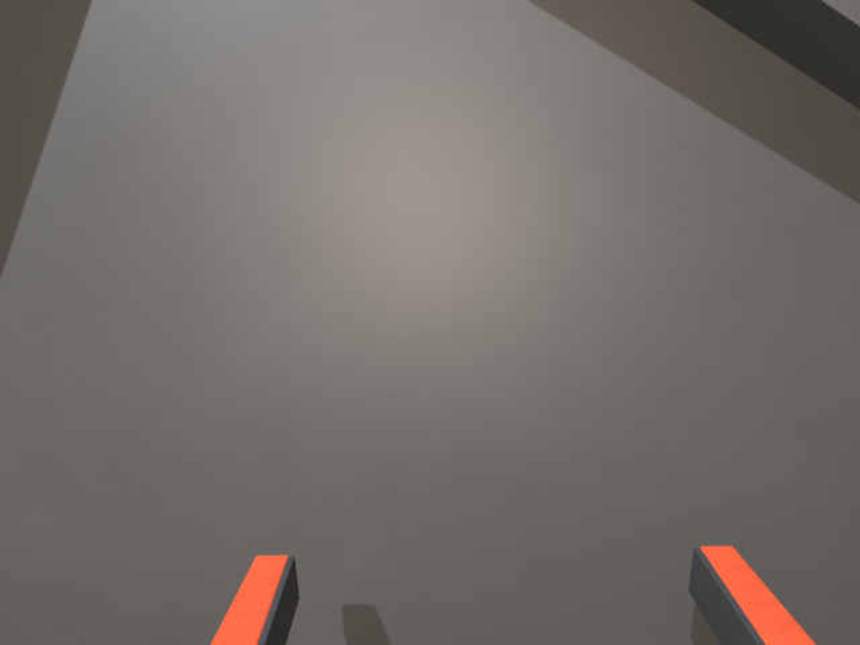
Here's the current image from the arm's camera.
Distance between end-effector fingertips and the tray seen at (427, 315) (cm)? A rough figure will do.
5

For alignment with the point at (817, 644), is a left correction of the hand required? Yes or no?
No.

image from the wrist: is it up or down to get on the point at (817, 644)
down

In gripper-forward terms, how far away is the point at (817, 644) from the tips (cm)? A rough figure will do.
3

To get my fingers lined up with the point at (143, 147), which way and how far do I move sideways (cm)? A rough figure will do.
left by 7

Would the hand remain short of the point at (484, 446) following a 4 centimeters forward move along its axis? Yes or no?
No.

